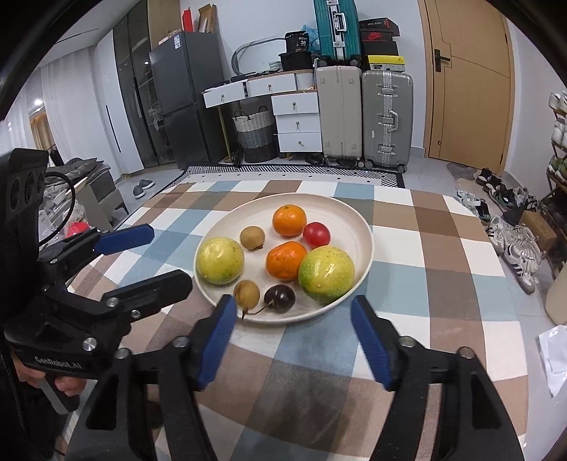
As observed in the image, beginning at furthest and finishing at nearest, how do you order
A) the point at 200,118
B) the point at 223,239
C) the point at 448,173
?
the point at 200,118
the point at 448,173
the point at 223,239

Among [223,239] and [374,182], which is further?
[374,182]

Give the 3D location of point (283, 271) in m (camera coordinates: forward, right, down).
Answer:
(0.198, -0.010, 0.024)

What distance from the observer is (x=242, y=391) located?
0.467 feet

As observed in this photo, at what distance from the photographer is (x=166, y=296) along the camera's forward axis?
103 millimetres

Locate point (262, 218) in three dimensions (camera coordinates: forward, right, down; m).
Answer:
(0.298, -0.044, -0.037)

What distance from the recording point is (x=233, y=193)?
15.37 inches

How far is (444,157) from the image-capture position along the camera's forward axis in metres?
1.550

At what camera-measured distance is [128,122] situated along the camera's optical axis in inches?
72.40

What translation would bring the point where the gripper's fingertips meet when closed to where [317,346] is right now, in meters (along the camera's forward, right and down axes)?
(0.038, 0.018, 0.048)

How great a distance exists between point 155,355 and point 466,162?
2.352 m

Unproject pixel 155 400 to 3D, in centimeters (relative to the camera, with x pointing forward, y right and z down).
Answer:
(12.9, -12.6, 14.2)

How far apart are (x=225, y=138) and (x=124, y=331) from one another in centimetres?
208.1

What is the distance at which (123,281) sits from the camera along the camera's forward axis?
249 millimetres

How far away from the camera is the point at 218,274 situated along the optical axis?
0.641 feet

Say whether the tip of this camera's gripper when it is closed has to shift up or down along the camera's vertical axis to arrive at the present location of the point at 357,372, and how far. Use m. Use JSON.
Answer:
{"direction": "down", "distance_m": 0.063}

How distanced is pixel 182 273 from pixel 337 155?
5.242 ft

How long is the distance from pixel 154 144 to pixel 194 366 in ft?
9.379

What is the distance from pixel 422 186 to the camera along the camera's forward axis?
123.3 centimetres

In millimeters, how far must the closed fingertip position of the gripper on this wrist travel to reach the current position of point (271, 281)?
96

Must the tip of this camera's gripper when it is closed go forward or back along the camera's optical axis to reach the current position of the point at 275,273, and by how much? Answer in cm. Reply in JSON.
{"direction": "forward", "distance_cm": 7.3}

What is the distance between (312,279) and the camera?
0.544 ft

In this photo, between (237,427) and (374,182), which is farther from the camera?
(374,182)

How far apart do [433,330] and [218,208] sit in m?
0.357

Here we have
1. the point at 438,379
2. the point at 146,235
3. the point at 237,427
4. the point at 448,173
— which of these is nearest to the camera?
the point at 438,379

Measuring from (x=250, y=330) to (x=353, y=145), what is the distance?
1.529 metres

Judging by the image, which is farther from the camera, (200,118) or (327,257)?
(200,118)
